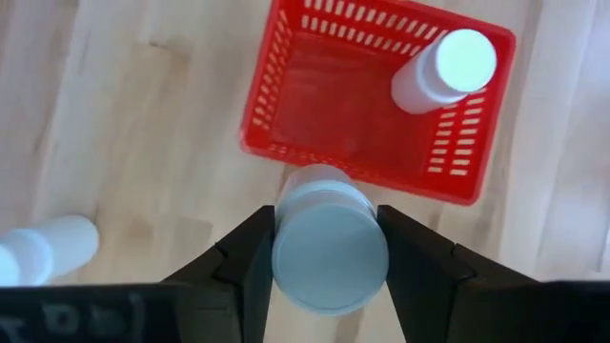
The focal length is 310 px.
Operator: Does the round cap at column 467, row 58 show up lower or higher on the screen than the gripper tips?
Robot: Higher
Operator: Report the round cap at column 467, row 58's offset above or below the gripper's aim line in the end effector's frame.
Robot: Up by 5.4 centimeters
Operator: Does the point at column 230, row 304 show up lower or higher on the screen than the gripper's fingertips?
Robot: Lower
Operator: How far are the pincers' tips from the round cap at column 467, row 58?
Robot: About 13.2 centimeters
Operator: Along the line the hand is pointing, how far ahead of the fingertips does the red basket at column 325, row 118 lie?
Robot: About 14.1 centimeters
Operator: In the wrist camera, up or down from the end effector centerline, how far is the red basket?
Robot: Up by 1.0 centimeters
